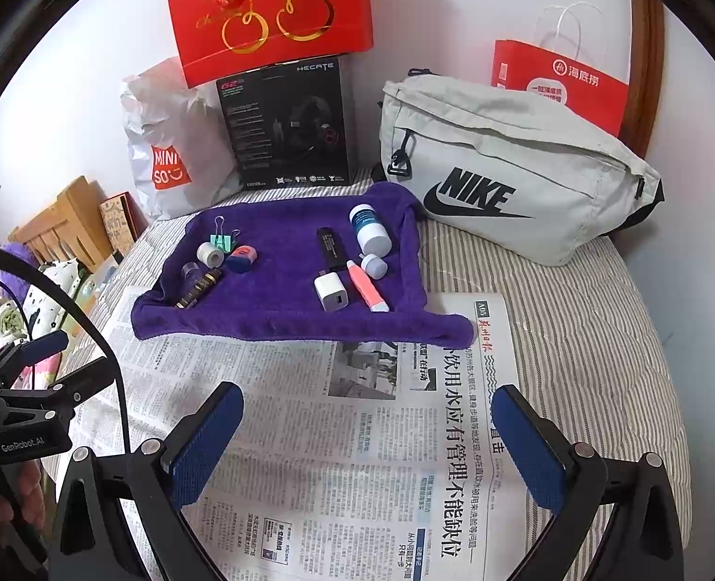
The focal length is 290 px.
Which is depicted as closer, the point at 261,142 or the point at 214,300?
the point at 214,300

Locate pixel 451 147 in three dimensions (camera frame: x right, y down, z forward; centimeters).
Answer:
(11.5, -18.1, 32.1)

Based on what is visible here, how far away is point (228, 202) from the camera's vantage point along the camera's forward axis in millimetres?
506

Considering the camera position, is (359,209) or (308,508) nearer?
(308,508)

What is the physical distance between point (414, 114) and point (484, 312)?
268mm

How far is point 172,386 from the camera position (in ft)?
0.853

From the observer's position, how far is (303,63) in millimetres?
331

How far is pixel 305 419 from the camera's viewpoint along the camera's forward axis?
23.5 cm

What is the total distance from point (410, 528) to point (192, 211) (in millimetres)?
595

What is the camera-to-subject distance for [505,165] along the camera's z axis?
0.291m

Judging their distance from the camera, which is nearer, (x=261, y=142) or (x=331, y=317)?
(x=331, y=317)

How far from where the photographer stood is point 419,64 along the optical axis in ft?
1.247

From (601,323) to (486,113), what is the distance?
30.0cm

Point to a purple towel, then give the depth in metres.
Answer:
(277, 320), 0.274 metres

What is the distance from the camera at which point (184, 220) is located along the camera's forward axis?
48.9 centimetres

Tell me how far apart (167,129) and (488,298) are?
1.690 feet

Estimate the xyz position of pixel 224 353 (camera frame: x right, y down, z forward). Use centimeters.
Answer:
(-14.4, 6.7, 28.7)

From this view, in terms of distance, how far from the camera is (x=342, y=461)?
0.203 metres
